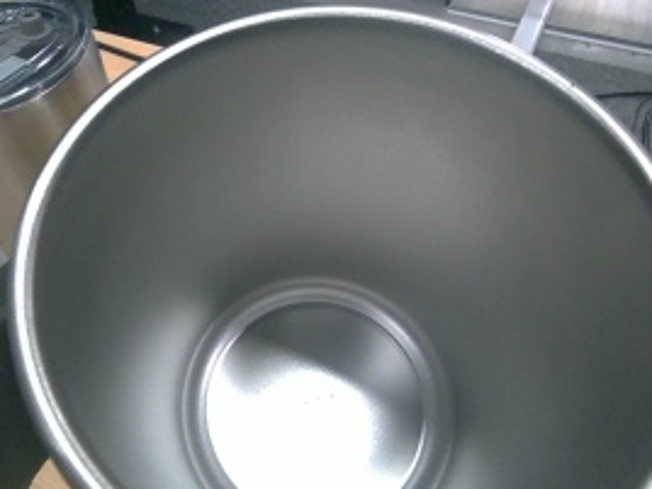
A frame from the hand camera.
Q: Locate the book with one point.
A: not in this picture
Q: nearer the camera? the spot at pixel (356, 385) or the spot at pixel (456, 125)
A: spot at pixel (456, 125)
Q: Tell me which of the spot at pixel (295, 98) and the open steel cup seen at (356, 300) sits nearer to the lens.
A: spot at pixel (295, 98)
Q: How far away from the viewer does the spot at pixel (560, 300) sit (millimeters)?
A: 88
